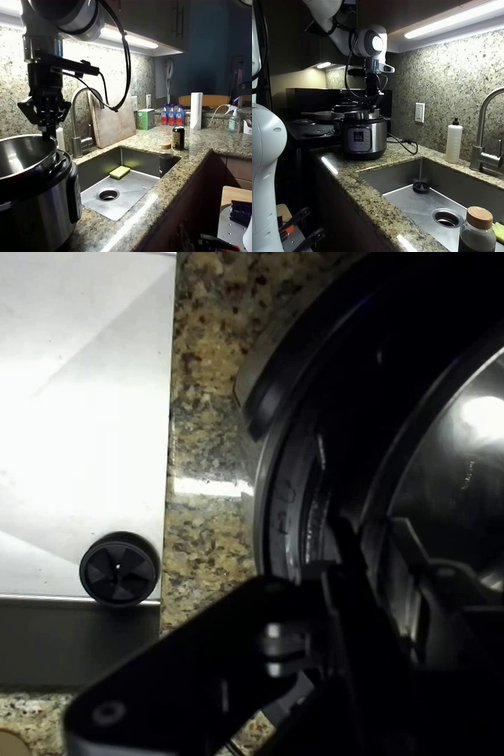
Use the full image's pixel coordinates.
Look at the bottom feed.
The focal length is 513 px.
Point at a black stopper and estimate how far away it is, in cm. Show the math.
Position in the image: (120, 568)
Opposite edges: (119, 532), (119, 606)
Span in the image = 606 − 532 = 74 px
True span ≈ 8.3 cm
Distance from the camera = focal length × true span ÷ span in the image = 513 × 8.3 ÷ 74 = 57.5 cm
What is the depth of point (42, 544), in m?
0.57
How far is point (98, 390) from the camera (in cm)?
51.5
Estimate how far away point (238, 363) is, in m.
0.37
